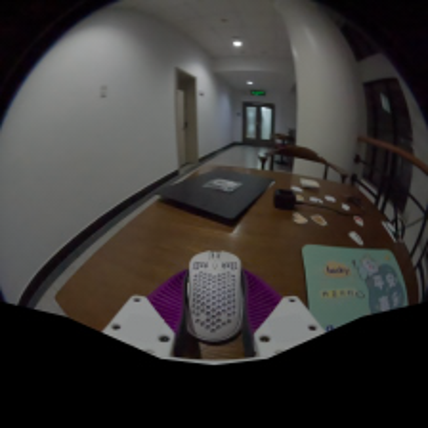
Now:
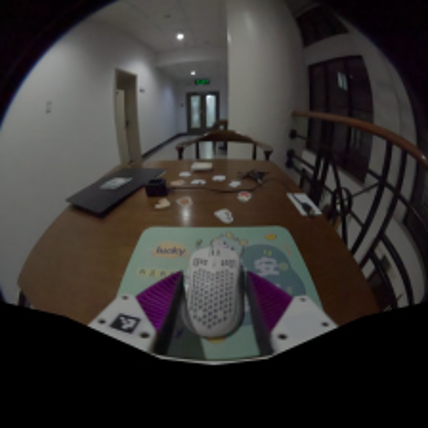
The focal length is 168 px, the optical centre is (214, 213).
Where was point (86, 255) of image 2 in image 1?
hidden
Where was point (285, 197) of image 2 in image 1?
[381, 225]
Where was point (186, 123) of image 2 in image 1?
[241, 132]
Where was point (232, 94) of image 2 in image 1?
[301, 110]
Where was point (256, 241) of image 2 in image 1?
[382, 262]
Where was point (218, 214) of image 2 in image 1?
[352, 236]
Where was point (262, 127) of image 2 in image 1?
[331, 147]
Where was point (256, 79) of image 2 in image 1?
[326, 98]
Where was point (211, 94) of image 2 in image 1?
[266, 106]
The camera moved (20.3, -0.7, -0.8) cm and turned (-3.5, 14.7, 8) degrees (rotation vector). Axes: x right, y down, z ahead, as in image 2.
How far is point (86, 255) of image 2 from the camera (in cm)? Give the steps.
In image 1: hidden, so can't triangulate
Depth ~ 21.6 cm
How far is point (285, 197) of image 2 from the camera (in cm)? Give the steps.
In image 1: (381, 225)
Lens distortion: too large to triangulate
Depth ~ 38.0 cm
